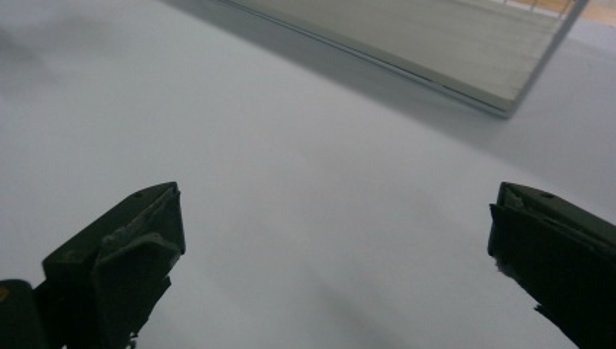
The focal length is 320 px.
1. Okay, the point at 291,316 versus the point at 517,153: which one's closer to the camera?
The point at 291,316 is closer.
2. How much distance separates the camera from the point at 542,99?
Roughly 0.250 meters.
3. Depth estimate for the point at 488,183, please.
It's 0.201 meters away.
